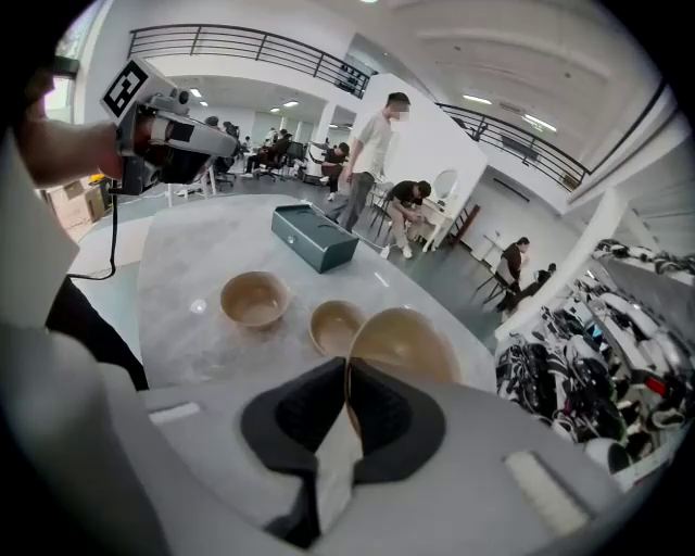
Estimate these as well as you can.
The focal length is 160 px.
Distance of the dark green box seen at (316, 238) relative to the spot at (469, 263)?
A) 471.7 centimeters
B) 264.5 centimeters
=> A)
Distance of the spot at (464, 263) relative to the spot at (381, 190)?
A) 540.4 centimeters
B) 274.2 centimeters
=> B)
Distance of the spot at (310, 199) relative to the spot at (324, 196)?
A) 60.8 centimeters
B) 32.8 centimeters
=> A)
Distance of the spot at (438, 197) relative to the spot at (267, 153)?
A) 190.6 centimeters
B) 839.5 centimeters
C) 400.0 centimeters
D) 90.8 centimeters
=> C)
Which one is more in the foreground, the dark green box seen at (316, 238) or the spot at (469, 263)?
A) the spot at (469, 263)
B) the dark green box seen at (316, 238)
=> B)
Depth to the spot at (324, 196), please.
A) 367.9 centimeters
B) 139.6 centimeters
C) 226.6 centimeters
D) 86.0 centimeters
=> A)
